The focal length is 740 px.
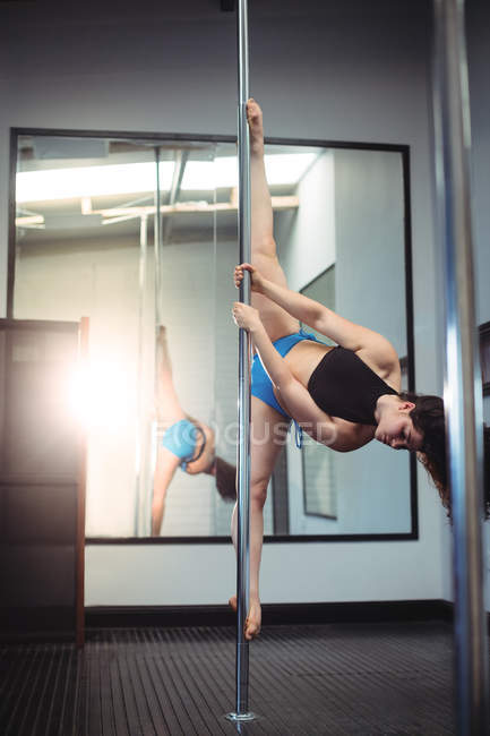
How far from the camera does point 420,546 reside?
13.4 feet

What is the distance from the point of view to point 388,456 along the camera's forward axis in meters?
4.11

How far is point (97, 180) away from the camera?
4039mm

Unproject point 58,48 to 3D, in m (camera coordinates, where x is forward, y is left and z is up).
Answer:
(4.10, 1.03, 1.77)

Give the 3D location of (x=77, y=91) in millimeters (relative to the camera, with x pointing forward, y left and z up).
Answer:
(4094, 926, 1530)

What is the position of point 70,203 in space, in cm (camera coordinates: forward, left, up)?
(400, 94, 89)

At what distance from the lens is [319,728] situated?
87.4 inches

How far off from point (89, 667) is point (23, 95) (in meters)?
2.96

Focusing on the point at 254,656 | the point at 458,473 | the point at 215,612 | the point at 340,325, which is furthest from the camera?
the point at 215,612

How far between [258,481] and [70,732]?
103cm

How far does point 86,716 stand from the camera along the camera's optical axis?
2.32 meters

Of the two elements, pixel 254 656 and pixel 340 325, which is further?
pixel 254 656

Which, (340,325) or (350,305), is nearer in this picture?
(340,325)

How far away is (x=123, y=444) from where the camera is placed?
12.8 feet

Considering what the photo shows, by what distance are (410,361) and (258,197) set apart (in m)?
1.79

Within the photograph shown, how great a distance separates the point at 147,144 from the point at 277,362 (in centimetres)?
225

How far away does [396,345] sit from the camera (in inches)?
164

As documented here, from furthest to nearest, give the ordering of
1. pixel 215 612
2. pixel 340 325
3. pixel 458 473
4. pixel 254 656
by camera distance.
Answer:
pixel 215 612 > pixel 254 656 > pixel 340 325 > pixel 458 473

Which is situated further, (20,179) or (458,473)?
(20,179)

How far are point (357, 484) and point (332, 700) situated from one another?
1635 mm

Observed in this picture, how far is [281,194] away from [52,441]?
184 cm

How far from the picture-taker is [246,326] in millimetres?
2240

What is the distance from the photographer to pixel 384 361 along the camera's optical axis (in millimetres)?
2480
